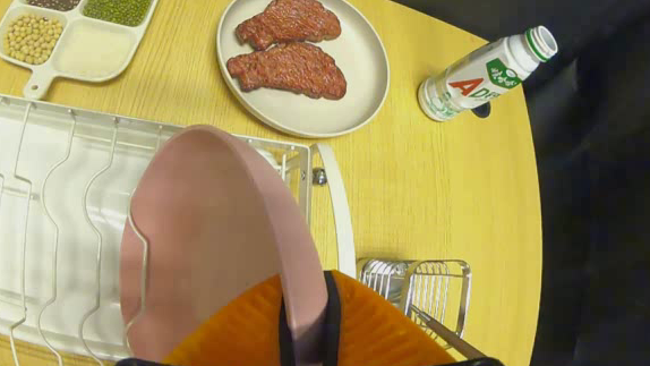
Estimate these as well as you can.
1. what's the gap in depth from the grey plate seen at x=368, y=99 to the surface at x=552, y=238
363 mm
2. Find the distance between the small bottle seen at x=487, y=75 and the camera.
353 mm
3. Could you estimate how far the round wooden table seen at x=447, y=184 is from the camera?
455 mm
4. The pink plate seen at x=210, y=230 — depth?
206 mm
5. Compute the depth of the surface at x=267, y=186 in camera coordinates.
136 mm
